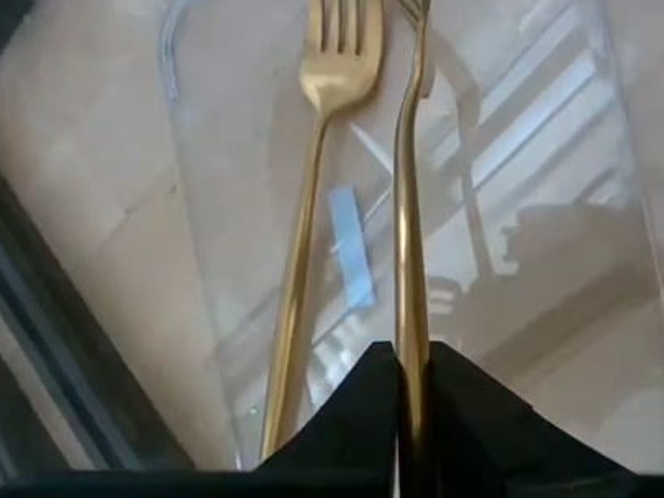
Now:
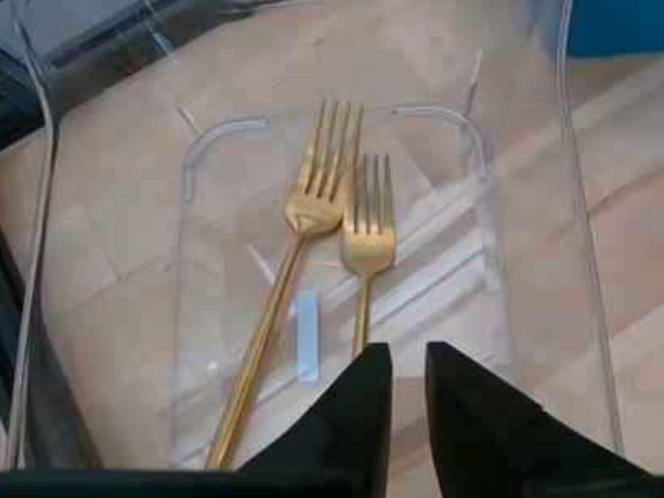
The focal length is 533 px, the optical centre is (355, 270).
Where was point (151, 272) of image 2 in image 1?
[159, 200]
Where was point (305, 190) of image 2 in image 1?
[321, 46]
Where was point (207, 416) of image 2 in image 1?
[257, 363]
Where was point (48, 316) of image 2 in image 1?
[69, 266]
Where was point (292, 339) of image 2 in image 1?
[337, 255]
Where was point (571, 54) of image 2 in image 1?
out of view
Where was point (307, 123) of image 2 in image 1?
out of view
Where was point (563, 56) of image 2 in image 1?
out of view
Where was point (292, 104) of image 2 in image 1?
out of view
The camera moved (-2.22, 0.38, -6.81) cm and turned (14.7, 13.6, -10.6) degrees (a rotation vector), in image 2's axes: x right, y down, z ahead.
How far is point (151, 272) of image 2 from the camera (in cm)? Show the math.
Match in image 1: (159, 200)
Lens distortion: small
Corrected for the turn = (159, 200) rotated by (-14.7, -13.6, 10.6) degrees = (7, 285)
Disparity in x = 7 - 151 = -144 px
Pixels from centre = 7 - 355 = -348 px
Depth = (focal length * move right - pixels from centre * move ahead) / disparity = (533 * (-2.22) - (-348) * (-6.81)) / (-144) = (-1183.26 - 2369.88) / (-144) = -3553.14 / (-144) = 24.7 cm
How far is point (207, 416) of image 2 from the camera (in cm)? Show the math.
Match in image 1: (257, 363)
Lens distortion: small
Corrected for the turn = (257, 363) rotated by (-14.7, -13.6, 10.6) degrees = (70, 492)
Disparity in x = 70 - 207 = -137 px
Pixels from centre = 70 - 355 = -285 px
Depth = (focal length * move right - pixels from centre * move ahead) / disparity = (533 * (-2.22) - (-285) * (-6.81)) / (-137) = (-1183.26 - 1940.85) / (-137) = -3124.11 / (-137) = 22.8 cm
